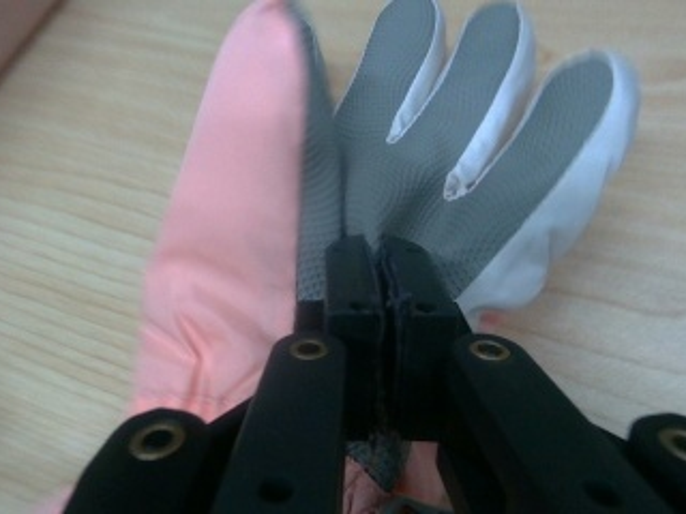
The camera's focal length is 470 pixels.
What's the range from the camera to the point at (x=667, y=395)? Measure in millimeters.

122mm

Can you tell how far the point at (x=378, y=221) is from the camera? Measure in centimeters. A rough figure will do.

12cm

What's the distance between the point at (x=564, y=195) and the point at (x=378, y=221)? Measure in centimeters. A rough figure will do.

4cm

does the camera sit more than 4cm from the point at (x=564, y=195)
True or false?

true

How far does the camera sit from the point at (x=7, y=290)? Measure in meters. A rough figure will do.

0.17m

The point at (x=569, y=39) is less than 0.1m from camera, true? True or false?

false

